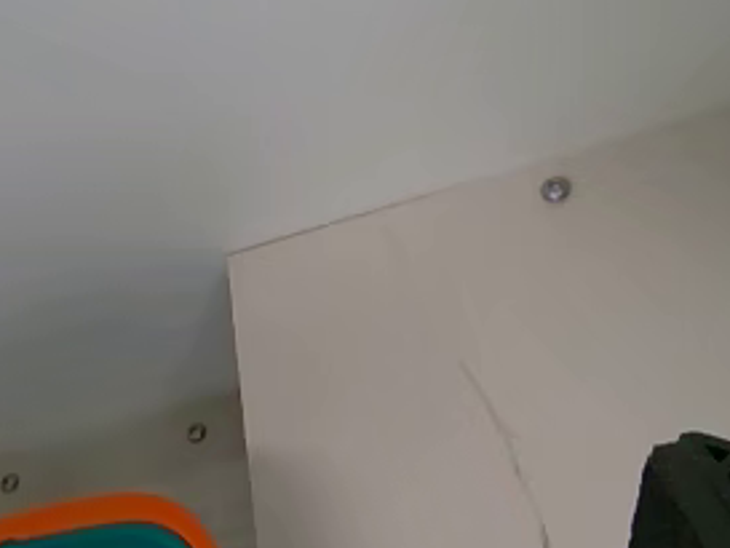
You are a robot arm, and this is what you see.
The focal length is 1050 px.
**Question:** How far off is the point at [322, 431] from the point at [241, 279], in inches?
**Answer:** 4.0 inches.

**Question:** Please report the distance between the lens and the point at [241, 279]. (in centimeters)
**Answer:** 54.8 centimeters.

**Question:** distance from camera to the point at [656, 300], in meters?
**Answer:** 0.477 meters.

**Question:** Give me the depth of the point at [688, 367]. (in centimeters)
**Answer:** 45.7 centimeters.

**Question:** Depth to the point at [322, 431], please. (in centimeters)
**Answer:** 49.2 centimeters.

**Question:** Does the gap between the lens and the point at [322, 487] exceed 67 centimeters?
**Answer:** No.

